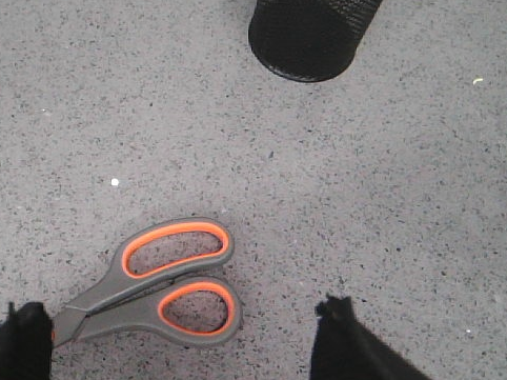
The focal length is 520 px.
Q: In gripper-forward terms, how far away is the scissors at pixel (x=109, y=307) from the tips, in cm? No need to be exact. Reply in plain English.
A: The gripper's remaining advance to be level with the scissors at pixel (x=109, y=307) is 16 cm.
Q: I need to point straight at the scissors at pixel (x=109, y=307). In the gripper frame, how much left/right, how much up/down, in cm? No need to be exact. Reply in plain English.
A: To center the scissors at pixel (x=109, y=307) on the tool axis, the gripper moves 4 cm left and 9 cm down.
